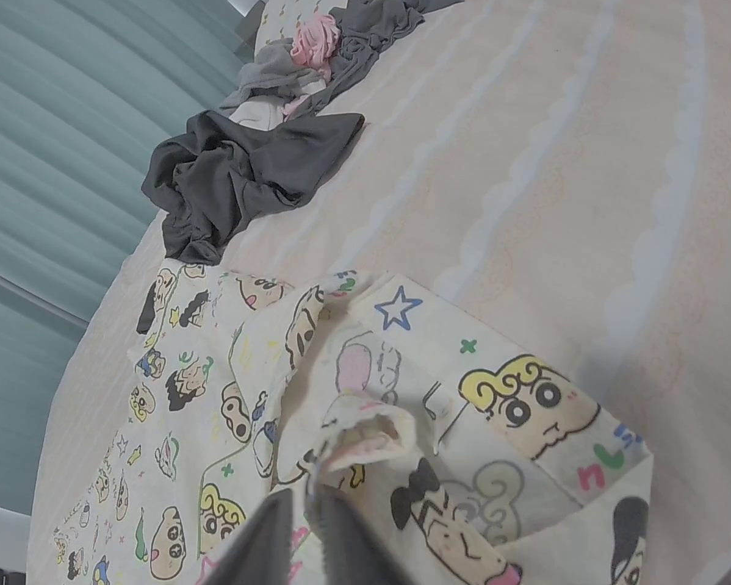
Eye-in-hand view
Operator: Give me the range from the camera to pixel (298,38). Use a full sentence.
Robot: Pixel (298,38) sits 16.9 in from the camera.
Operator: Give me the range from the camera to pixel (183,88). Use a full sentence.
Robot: Pixel (183,88) sits 45.9 in from the camera.
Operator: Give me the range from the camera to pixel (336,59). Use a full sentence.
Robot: Pixel (336,59) sits 17.0 in from the camera.
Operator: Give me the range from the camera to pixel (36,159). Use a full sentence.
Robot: Pixel (36,159) sits 32.3 in from the camera.
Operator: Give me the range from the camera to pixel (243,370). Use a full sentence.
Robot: Pixel (243,370) sits 7.1 in from the camera.
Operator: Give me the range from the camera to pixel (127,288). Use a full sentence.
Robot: Pixel (127,288) sits 27.1 in from the camera.
